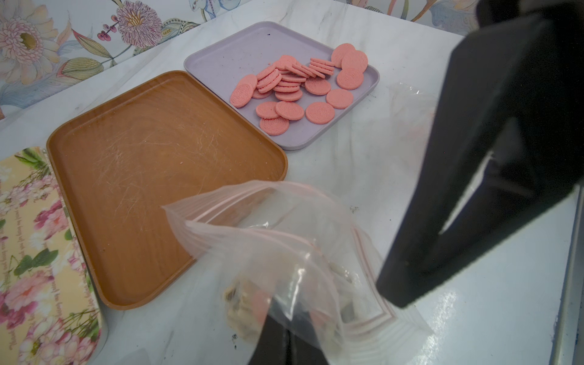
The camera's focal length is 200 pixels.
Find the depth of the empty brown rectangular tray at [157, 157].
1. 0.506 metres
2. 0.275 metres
2
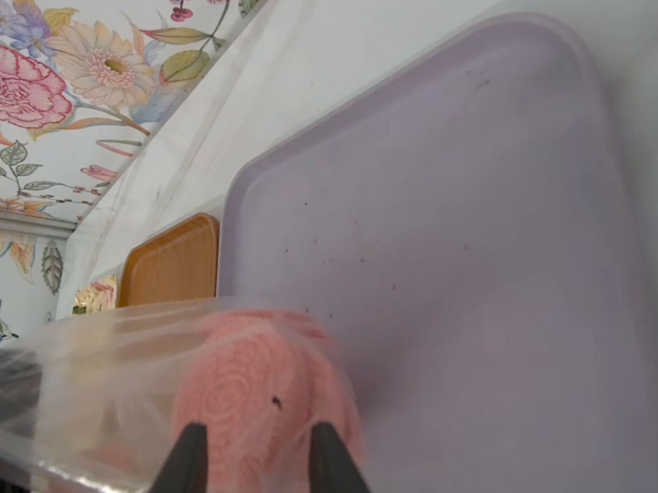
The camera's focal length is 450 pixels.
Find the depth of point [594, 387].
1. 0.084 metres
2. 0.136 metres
2
